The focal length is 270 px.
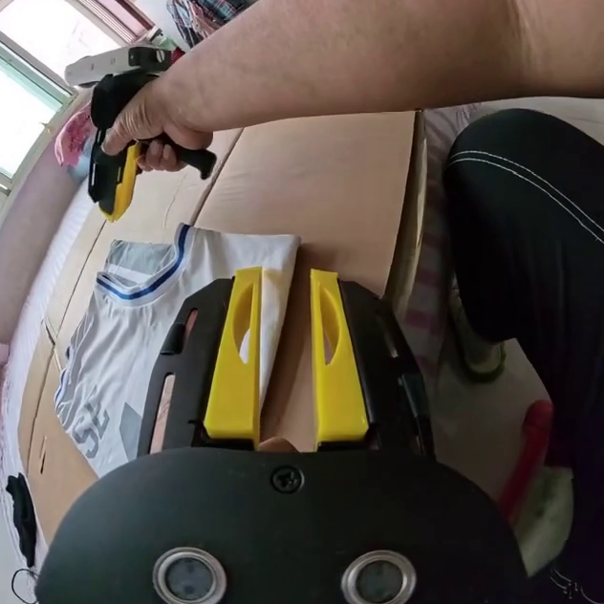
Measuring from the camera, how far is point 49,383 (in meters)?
0.536

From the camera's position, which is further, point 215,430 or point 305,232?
point 305,232

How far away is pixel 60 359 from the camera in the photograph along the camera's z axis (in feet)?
1.723

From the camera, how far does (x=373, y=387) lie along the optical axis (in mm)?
77

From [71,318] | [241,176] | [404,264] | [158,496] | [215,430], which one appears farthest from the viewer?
[71,318]

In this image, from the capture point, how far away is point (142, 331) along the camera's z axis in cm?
31.0

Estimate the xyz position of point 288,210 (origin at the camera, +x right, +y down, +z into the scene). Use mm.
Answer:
(-14, -95, 268)

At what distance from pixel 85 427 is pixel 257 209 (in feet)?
1.424

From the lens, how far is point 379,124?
0.247 m

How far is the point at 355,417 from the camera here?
0.232 ft

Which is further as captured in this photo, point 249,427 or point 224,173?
point 224,173

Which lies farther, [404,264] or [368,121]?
[368,121]

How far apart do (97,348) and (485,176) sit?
1.875 ft

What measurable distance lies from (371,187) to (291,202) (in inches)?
3.41

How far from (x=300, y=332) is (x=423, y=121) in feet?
0.837

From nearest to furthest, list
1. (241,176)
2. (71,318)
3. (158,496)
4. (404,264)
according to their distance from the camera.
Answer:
(158,496) < (404,264) < (241,176) < (71,318)

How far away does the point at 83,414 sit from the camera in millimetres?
336

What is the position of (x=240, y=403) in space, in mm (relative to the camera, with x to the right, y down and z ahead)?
(-17, 28, 71)

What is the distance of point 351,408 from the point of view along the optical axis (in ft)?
0.238

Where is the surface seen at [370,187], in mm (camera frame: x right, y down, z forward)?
(64, -103, 229)

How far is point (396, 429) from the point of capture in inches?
2.65

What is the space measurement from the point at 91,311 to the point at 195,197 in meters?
0.293

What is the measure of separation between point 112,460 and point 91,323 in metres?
0.250
